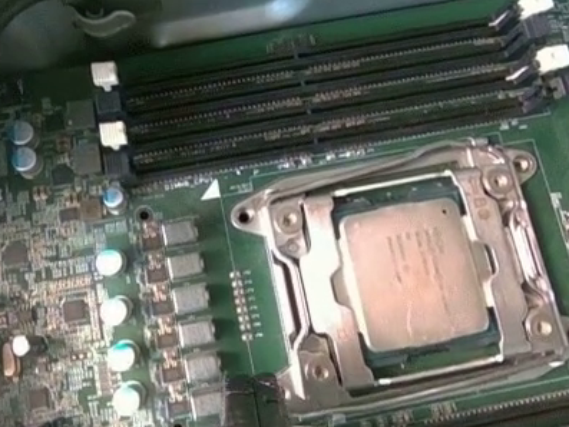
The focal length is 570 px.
Operator: Would a 3 in slot accommodate the small square metal-faced cpu at pixel column 412, row 275 widthwise? Write 1 for yes and 0 for no.
Robot: 1
